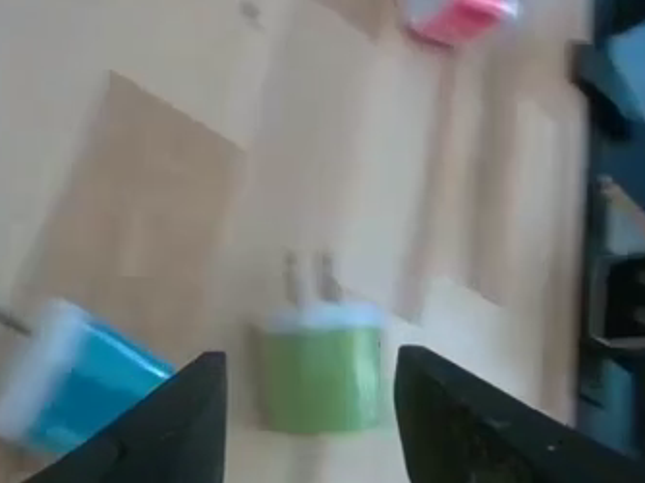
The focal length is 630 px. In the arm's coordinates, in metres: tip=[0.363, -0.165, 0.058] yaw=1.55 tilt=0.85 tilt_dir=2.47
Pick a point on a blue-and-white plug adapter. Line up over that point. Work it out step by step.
Blue-and-white plug adapter: pixel (68, 375)
Spot straight below the gripper: (154, 404)
Error right in the image ≈ -0.032 m
Error up in the image ≈ 0.001 m
Image right, in the arm's axes = (cos(yaw), sin(yaw)) = (cos(1.55), sin(1.55)) = (0.021, 1.000)
Image up, in the arm's axes = (-sin(yaw), cos(yaw)) = (-1.000, 0.021)
Move = error right × image right + error up × image up = -0.032 × (0.021, 1.000) + 0.001 × (-1.000, 0.021) = (-0.002, -0.032) m
Goal = tip + move = (0.363, -0.165) + (-0.002, -0.032) = (0.361, -0.197) m
Length of the move = √((-0.002)² + (-0.032)²) = 0.032 m
Lined up already (within 0.02 m)? 0.032 ≥ 0.02, so no
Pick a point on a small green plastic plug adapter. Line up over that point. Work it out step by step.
Small green plastic plug adapter: pixel (321, 360)
Spot straight below the gripper: (154, 404)
Error right in the image ≈ 0.033 m
Error up in the image ≈ 0.011 m
Image right, in the arm's axes = (cos(yaw), sin(yaw)) = (cos(1.55), sin(1.55)) = (0.021, 1.000)
Image up, in the arm's axes = (-sin(yaw), cos(yaw)) = (-1.000, 0.021)
Move = error right × image right + error up × image up = 0.033 × (0.021, 1.000) + 0.011 × (-1.000, 0.021) = (-0.010, 0.033) m
Goal = tip + move = (0.363, -0.165) + (-0.010, 0.033) = (0.353, -0.132) m
Length of the move = √((-0.010)² + 0.033²) = 0.034 m
Lined up already (within 0.02 m)? 0.034 ≥ 0.02, so no
